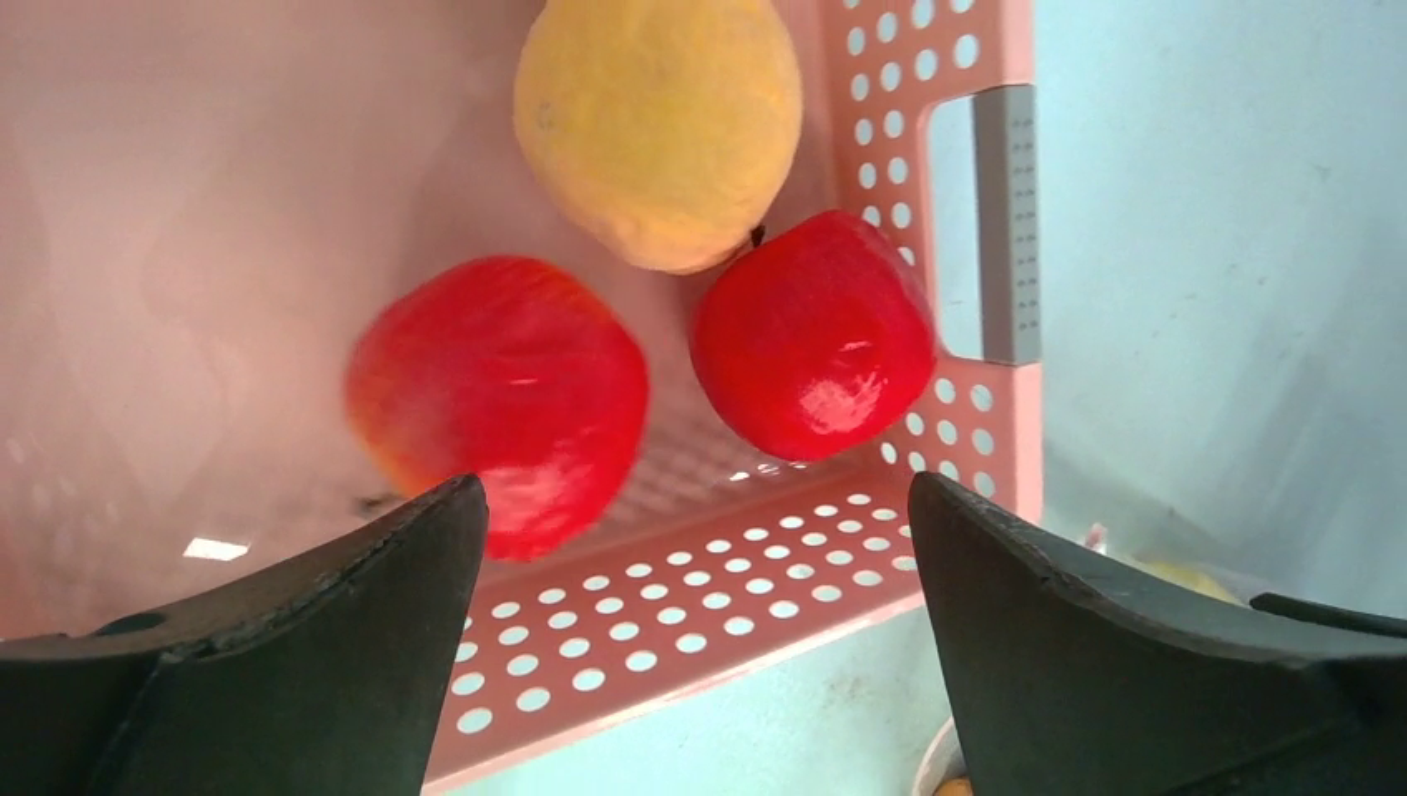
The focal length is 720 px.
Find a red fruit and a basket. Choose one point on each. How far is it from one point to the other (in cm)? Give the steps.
Red fruit: pixel (813, 349), depth ≈ 20.3 cm
Basket: pixel (261, 165), depth ≈ 19.4 cm
Difference across the image ≈ 16.1 cm
Depth difference = 20.3 − 19.4 = 0.9 cm
Distance = √(difference across the image² + depth difference²) = √(16.1² + 0.9²) = 16.1 cm
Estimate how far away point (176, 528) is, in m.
0.201
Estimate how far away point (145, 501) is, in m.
0.197
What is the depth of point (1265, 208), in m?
0.376
